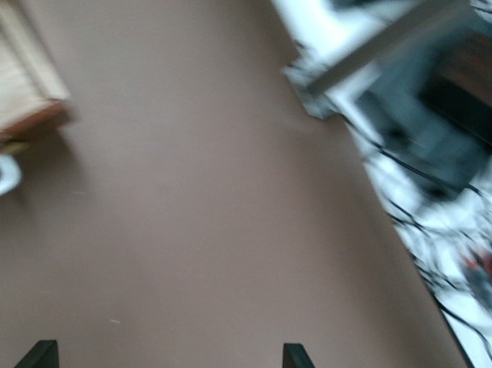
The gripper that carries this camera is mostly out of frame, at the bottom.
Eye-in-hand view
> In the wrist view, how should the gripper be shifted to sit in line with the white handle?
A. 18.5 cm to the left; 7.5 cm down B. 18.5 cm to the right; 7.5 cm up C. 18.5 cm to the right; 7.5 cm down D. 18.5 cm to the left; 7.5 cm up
D. 18.5 cm to the left; 7.5 cm up
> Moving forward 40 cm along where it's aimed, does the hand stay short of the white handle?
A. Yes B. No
B. No
